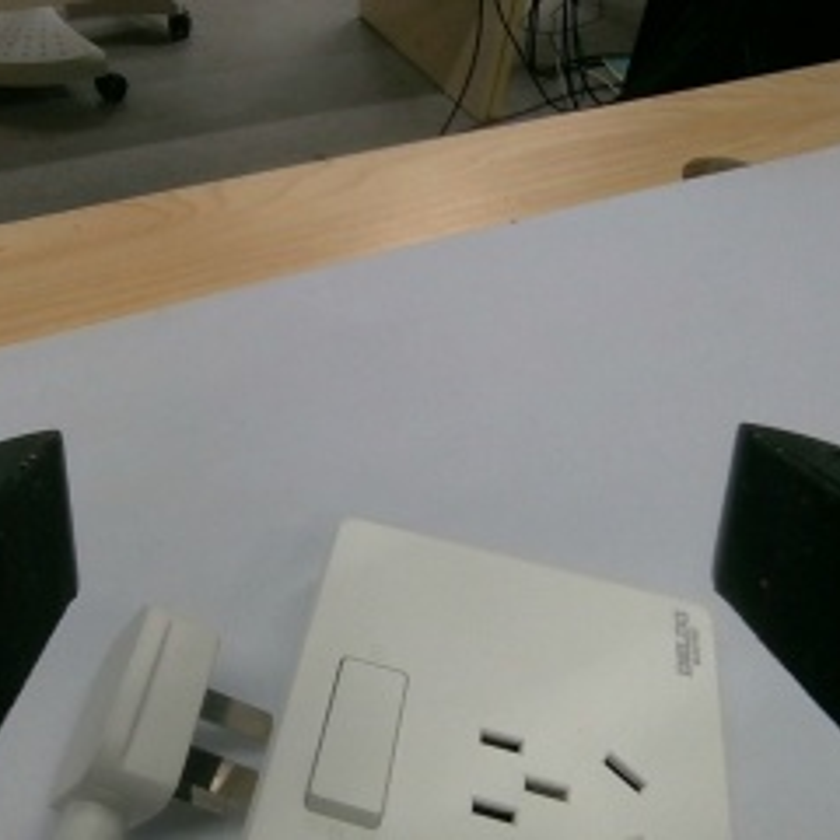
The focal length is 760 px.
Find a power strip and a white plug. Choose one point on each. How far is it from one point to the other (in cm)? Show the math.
Power strip: at (505, 705), depth ≈ 15.0 cm
White plug: at (138, 764), depth ≈ 13.1 cm
Offset across the image ≈ 6.8 cm
Depth offset = 15.0 - 13.1 = 1.9 cm
Distance = sqrt(offset across the image^2 + depth offset^2) = sqrt(6.8^2 + 1.9^2) = 7.1 cm
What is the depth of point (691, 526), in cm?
20.9
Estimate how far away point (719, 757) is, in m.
0.145
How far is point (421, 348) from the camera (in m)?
0.250
